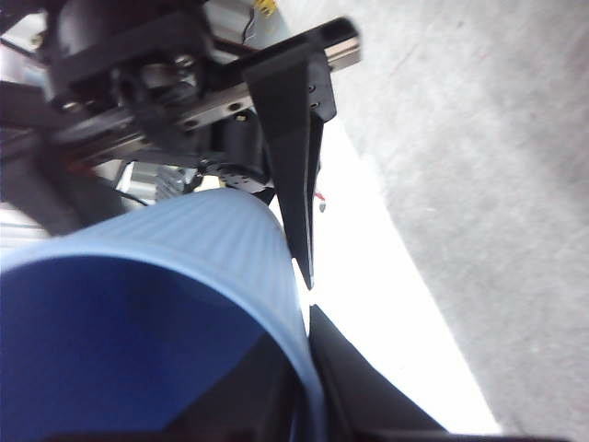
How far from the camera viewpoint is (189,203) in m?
0.121

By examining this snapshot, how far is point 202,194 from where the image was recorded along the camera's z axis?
0.143 metres

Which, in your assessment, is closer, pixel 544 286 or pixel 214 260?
pixel 214 260

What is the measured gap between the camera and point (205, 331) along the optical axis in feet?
0.530

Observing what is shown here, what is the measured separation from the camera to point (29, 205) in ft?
0.505

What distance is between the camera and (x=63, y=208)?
0.158 meters

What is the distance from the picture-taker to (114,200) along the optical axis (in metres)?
0.186

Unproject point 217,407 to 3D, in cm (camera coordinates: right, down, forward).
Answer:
(-1.5, 3.3, 7.3)

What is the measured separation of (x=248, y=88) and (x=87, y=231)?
83 mm

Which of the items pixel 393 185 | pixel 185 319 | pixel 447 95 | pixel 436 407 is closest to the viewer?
pixel 185 319

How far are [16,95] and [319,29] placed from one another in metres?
0.116

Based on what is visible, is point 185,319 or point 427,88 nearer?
point 185,319

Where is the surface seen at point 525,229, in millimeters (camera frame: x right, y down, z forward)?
(143, 6, 267)

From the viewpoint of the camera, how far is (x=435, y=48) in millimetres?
355

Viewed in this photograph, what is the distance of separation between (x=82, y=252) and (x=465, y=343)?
28.2cm

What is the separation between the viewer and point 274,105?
152 mm

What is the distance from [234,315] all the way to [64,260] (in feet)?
0.231

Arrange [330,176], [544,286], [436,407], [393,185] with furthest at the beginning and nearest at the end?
1. [330,176]
2. [393,185]
3. [436,407]
4. [544,286]

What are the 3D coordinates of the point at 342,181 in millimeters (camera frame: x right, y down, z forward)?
(44, -42, 460)

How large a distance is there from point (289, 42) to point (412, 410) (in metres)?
0.125

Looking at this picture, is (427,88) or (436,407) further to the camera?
(427,88)

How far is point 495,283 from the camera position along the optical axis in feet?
0.924

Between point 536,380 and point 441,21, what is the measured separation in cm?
28.4
